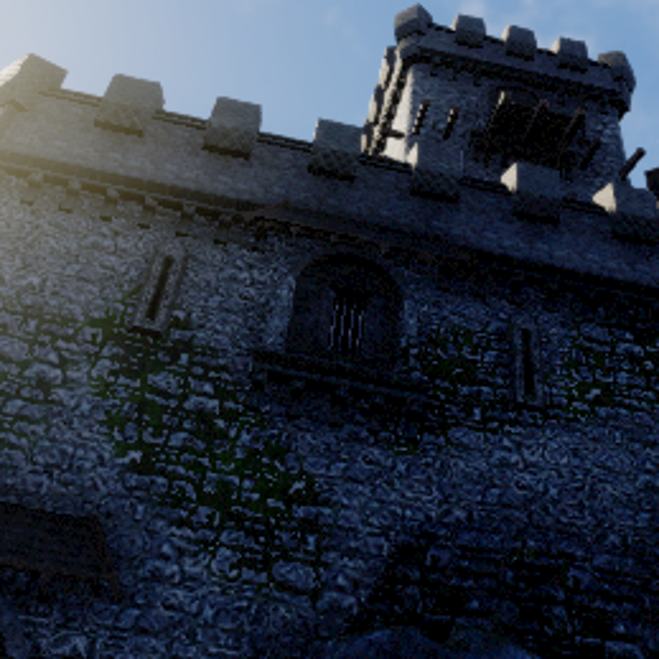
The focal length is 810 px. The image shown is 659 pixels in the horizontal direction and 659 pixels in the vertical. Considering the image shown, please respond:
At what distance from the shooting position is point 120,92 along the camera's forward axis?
22216 mm

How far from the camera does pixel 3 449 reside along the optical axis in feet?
57.8

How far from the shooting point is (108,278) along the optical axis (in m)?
20.1

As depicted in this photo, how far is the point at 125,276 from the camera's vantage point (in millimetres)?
20241

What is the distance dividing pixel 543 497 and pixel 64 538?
10119 mm

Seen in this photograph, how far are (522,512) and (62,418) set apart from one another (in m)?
10.2

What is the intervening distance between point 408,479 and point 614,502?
4.81 metres

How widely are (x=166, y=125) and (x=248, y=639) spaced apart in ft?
43.4

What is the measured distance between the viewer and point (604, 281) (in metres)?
22.4

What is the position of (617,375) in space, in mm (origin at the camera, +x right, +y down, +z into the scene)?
(7368, 1040, 21282)

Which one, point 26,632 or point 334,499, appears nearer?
point 26,632

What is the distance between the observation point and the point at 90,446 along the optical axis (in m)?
18.0

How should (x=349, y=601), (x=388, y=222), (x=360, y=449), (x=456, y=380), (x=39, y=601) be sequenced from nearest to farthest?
(x=39, y=601)
(x=349, y=601)
(x=360, y=449)
(x=456, y=380)
(x=388, y=222)

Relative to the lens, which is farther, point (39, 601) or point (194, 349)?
point (194, 349)

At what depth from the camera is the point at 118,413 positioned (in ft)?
60.5

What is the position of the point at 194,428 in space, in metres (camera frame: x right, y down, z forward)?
(-2.92, 2.00, 18.56)

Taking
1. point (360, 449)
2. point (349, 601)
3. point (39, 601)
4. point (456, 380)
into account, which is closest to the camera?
point (39, 601)

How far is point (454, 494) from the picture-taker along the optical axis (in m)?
18.8

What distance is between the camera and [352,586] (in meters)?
17.5

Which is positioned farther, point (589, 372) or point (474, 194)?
point (474, 194)

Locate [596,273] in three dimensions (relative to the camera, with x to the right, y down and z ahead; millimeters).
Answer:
(7373, -1634, 22401)

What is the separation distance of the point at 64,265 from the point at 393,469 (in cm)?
918

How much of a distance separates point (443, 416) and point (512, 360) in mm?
2516
